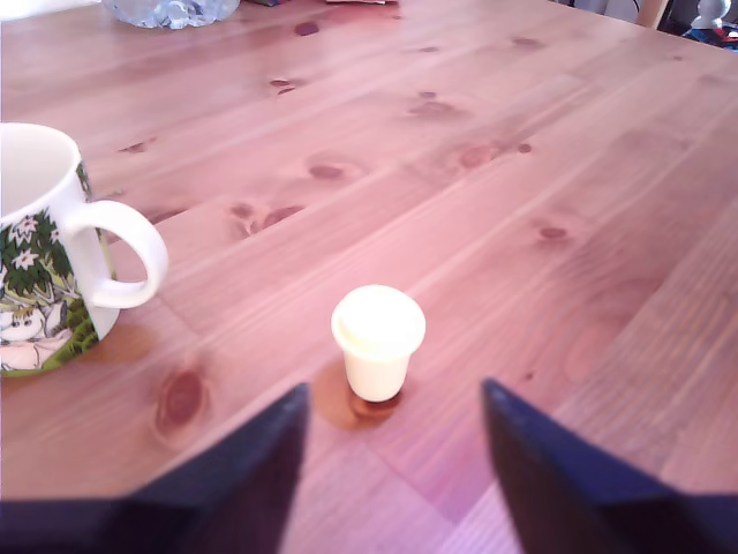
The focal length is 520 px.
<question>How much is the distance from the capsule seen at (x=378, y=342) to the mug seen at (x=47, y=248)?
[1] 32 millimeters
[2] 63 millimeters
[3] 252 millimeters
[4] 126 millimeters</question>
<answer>[4]</answer>
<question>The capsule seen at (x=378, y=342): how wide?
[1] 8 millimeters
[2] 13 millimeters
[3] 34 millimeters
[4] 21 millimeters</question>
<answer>[3]</answer>
